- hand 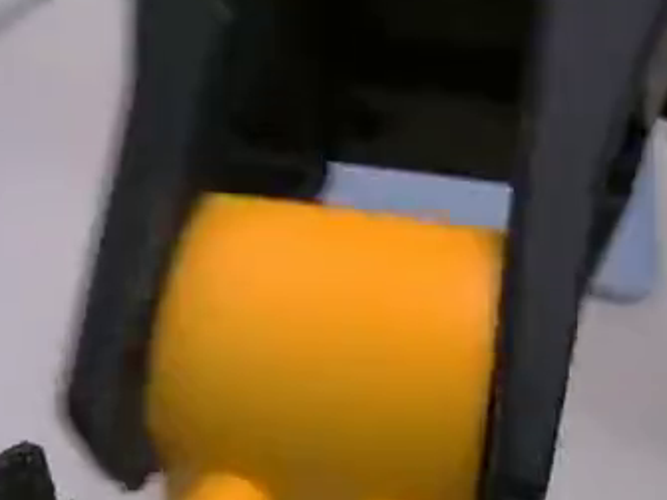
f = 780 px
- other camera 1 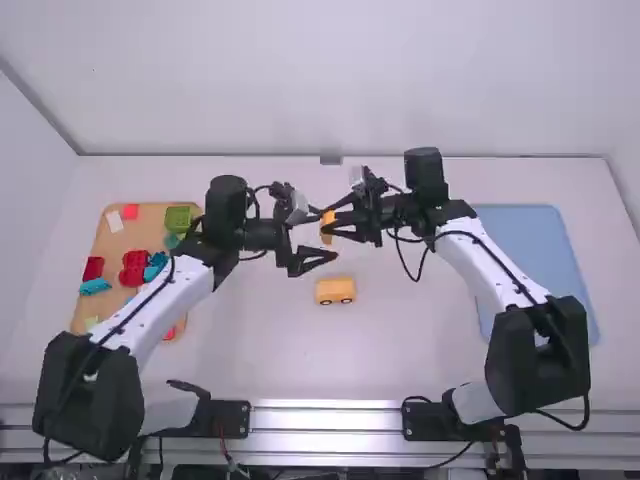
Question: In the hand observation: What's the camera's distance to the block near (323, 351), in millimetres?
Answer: It's about 75 mm away.

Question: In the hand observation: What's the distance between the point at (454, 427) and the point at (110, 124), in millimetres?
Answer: ~567 mm

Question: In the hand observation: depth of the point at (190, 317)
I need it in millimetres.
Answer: The camera is 78 mm from the point at (190, 317).

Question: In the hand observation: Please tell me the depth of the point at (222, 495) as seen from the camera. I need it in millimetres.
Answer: I'd say 80 mm.

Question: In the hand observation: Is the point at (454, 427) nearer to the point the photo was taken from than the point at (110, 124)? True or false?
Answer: true

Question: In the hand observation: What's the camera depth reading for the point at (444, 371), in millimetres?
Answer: Its depth is about 73 mm.

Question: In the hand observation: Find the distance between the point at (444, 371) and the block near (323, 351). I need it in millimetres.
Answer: roughly 12 mm

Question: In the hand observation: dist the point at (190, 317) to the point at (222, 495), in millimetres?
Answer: They're about 18 mm apart.

